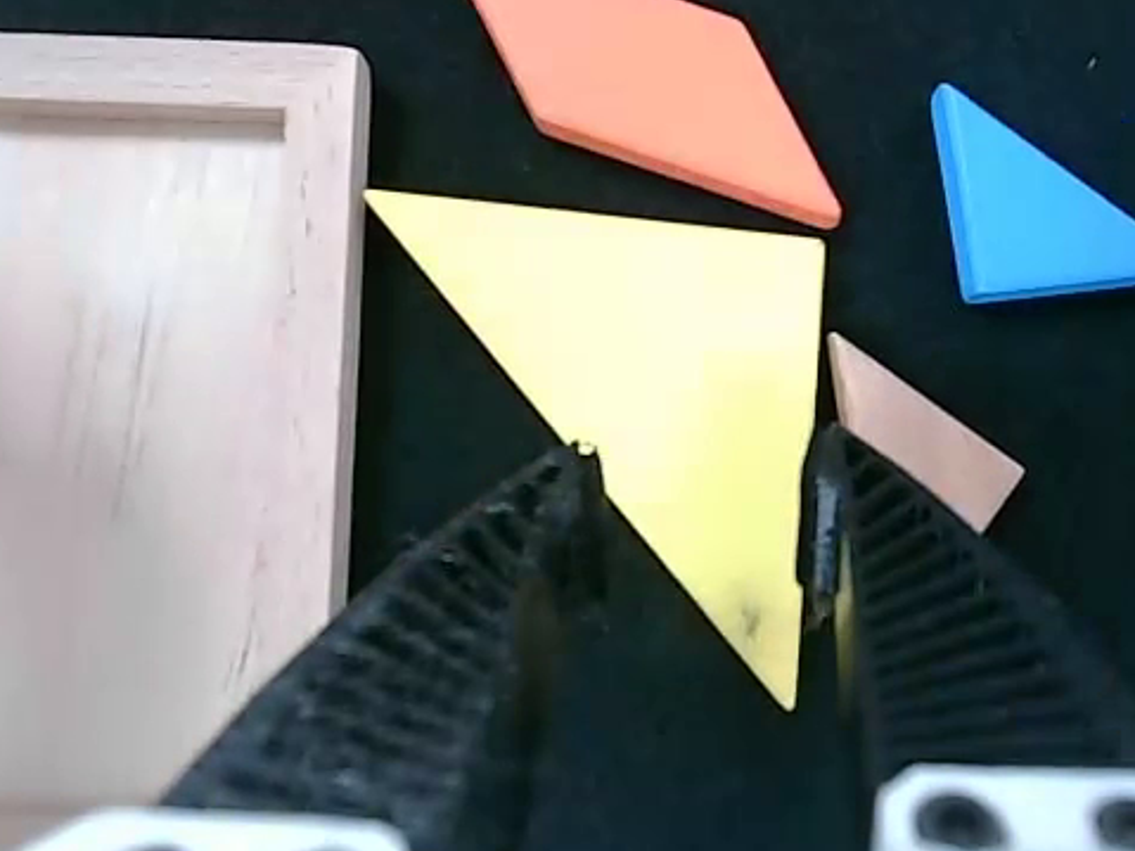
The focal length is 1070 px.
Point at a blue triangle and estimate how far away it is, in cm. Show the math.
Location: (1036, 212)
Opposite edges: (973, 304), (1069, 172)
Apparent size = √((1069 - 973)² + (304 - 172)²) = 163 px
Real size ≈ 2.5 cm
Distance from the camera = focal length × real size / apparent size = 1070 × 2.5 / 163 = 16.4 cm
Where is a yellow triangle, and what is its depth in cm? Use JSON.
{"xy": [659, 352], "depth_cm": 15.9}
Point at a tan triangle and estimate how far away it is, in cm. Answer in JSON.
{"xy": [922, 430], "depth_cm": 16.0}
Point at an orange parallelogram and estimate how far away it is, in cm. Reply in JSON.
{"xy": [643, 67], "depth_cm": 16.7}
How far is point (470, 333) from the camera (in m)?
0.165
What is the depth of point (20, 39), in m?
0.162
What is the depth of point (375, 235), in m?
0.166
